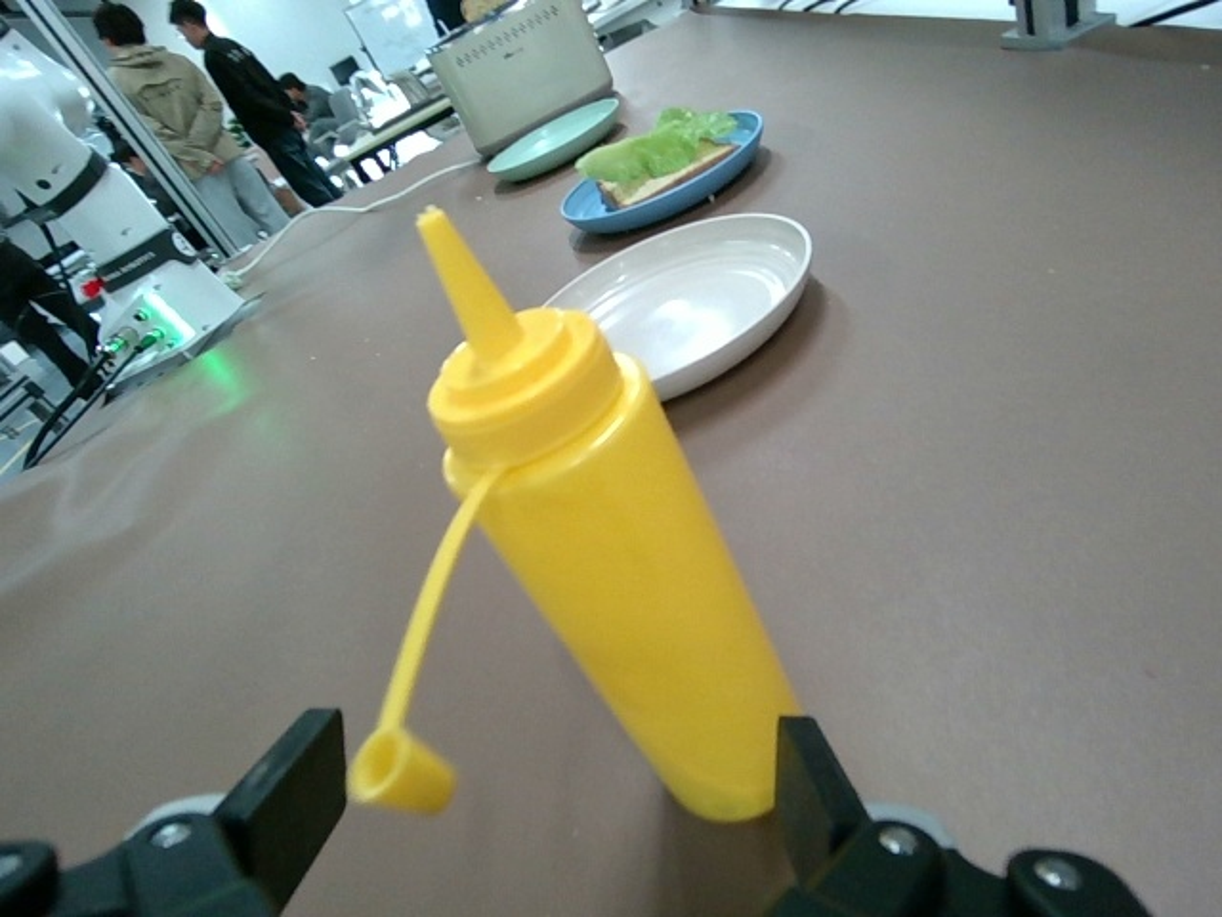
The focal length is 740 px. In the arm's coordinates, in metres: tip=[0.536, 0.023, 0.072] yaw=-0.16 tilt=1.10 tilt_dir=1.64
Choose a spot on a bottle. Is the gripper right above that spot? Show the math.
Bottle: at (611, 572)
Spot straight below the gripper: (691, 873)
Error right in the picture ≈ 0.026 m, after correcting for the viewing angle (in raw pixels, the point is left of the landing spot)
Error up in the picture ≈ 0.010 m
Picture right, in the arm's axes = (cos(yaw), sin(yaw)) = (cos(-0.16), sin(-0.16)) = (0.987, -0.159)
Picture up, in the arm's axes = (-sin(yaw), cos(yaw)) = (0.159, 0.987)
Move = error right × picture right + error up × picture up = 0.026 × (0.987, -0.159) + 0.010 × (0.159, 0.987) = (0.027, 0.006) m
New position = tip + move = (0.536, 0.023) + (0.027, 0.006) = (0.563, 0.029) m
Distance to move = √(0.027² + 0.006²) = 0.028 m
Lined up (within 0.02 m)? 0.028 ≥ 0.02, so no
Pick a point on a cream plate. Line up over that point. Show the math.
Cream plate: at (678, 302)
Spot straight below the gripper: (691, 873)
Error right in the picture ≈ 0.030 m
Error up in the picture ≈ 0.346 m
Picture right, in the arm's axes = (cos(yaw), sin(yaw)) = (cos(-0.16), sin(-0.16)) = (0.987, -0.159)
Picture up, in the arm's axes = (-sin(yaw), cos(yaw)) = (0.159, 0.987)
Move = error right × picture right + error up × picture up = 0.030 × (0.987, -0.159) + 0.346 × (0.159, 0.987) = (0.085, 0.337) m
New position = tip + move = (0.536, 0.023) + (0.085, 0.337) = (0.621, 0.360) m
Distance to move = √(0.085² + 0.337²) = 0.348 m
Lined up already (within 0.02 m)? 0.348 ≥ 0.02, so no
